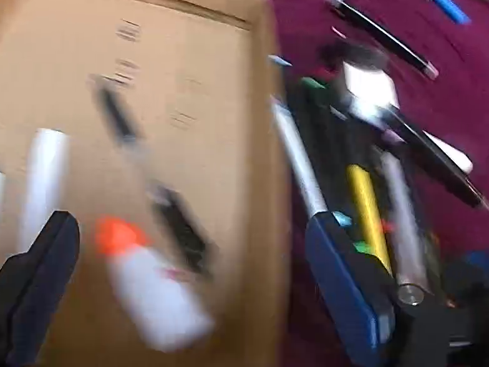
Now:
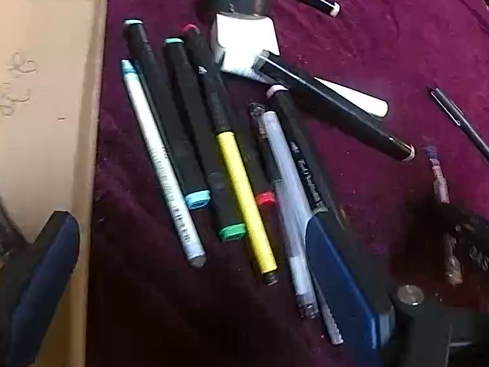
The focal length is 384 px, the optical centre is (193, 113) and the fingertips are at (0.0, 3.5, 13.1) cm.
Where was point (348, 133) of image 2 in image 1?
[438, 180]
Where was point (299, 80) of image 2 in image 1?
[413, 133]
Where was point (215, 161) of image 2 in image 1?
[348, 190]
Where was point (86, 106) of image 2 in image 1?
[258, 132]
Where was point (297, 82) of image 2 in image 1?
[410, 133]
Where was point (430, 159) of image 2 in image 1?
out of view
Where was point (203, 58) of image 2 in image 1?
[333, 100]
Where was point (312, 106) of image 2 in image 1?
[416, 154]
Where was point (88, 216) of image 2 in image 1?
[278, 230]
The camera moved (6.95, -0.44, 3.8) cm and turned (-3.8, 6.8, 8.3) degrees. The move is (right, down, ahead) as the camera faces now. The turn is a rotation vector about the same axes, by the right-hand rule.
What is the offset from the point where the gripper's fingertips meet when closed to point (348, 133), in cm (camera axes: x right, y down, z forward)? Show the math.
Match in image 1: (438, 180)
Lens distortion: too large to triangulate
Estimated depth ≈ 27.2 cm
Right of the camera ≈ 11.7 cm
Down from the camera ≈ 1.5 cm
Offset = (right, down, depth) − fingertips = (11.7, 1.5, 27.2) − (0.0, 3.5, 13.1) = (11.7, -2.0, 14.1) cm
If I closed now, would that point be between the fingertips? no
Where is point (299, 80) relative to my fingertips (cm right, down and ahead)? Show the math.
Match in image 1: (413, 133)
Lens distortion: too large to triangulate
Estimated depth ≈ 25.2 cm
Right of the camera ≈ 7.2 cm
Down from the camera ≈ -2.2 cm
Offset = (right, down, depth) − fingertips = (7.2, -2.2, 25.2) − (0.0, 3.5, 13.1) = (7.2, -5.7, 12.1) cm
If I closed now, would that point be between the fingertips? no
